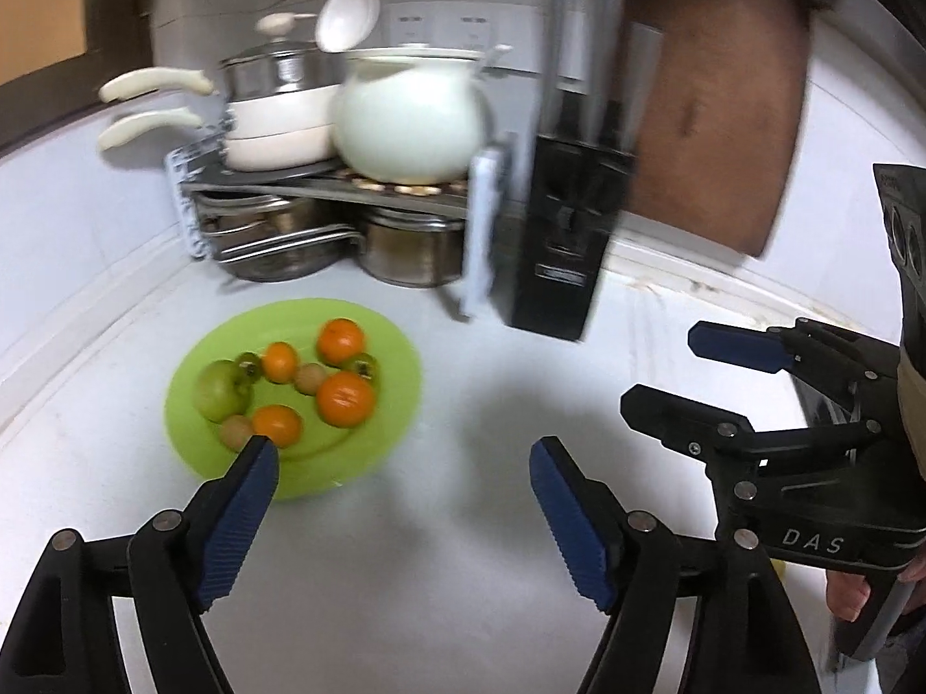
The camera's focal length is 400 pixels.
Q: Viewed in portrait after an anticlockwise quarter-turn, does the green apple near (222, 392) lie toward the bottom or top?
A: bottom
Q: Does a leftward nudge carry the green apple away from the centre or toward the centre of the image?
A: away from the centre
